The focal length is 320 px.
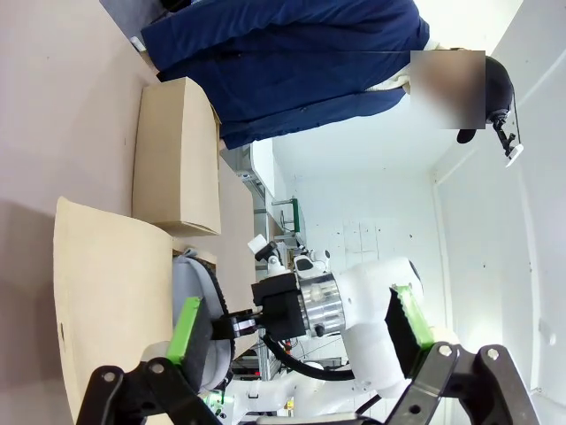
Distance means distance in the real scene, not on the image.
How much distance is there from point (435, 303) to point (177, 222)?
4.08 meters

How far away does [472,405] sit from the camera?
0.277 feet

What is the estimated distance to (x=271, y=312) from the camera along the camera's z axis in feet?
1.38

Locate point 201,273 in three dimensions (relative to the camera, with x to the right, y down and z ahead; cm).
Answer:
(-11.6, 7.9, 44.0)

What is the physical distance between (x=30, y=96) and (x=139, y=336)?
293 mm

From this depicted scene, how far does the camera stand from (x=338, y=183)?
162.47 inches

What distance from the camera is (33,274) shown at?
258mm

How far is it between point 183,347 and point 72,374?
19.8cm

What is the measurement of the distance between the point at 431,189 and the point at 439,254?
0.88 m

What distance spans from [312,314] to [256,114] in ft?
1.84

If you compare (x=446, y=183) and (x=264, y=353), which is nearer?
(x=264, y=353)

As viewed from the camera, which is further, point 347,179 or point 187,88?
point 347,179

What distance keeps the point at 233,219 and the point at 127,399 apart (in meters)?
0.93

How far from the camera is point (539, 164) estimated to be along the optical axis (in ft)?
6.78

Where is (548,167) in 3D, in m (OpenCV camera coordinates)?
(2.159, -0.401, 1.941)

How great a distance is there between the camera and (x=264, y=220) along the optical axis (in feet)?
8.03

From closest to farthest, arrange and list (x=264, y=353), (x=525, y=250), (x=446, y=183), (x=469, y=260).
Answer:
(x=264, y=353), (x=525, y=250), (x=469, y=260), (x=446, y=183)

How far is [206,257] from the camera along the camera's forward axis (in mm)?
551

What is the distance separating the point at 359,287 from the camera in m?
0.42

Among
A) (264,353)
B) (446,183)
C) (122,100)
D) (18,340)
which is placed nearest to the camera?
(18,340)

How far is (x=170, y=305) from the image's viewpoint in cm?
38.7

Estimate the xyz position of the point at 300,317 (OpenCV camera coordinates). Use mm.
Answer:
(23, 134, 416)

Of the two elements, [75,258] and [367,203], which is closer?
[75,258]
